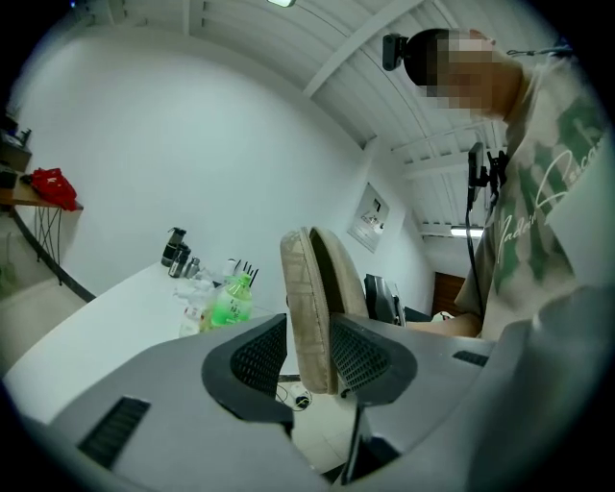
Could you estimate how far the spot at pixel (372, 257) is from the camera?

That's 146.2 cm.

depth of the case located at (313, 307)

10.6 cm or so.

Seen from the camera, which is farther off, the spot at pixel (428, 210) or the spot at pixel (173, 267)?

The spot at pixel (428, 210) is the farther one.

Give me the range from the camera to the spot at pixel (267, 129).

The camera is 102.2 cm from the spot at pixel (267, 129).

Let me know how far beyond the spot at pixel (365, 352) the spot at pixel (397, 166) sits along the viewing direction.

Around 150.4 cm, I think.

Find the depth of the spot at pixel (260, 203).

Close to 108.9 cm.

